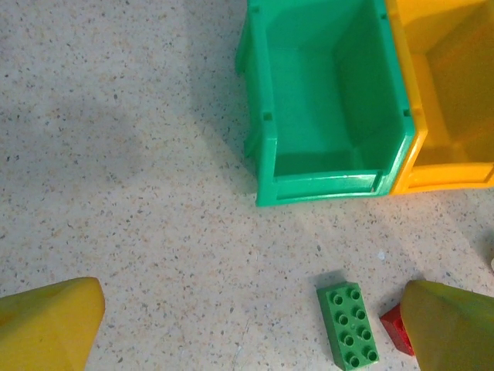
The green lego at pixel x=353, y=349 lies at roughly 242 millimetres from the camera.
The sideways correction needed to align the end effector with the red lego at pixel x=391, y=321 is 122 millimetres to the right.
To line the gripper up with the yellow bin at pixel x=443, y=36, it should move 205 millimetres to the right and 70 millimetres up.
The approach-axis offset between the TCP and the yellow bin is 295 millimetres.
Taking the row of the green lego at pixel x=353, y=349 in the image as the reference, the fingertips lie above it.
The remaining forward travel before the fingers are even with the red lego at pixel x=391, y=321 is 111 millimetres.
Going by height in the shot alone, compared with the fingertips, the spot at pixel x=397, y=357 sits lower.
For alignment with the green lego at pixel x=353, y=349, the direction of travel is right.
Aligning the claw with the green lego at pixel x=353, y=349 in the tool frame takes 84 millimetres to the right and 156 millimetres down.
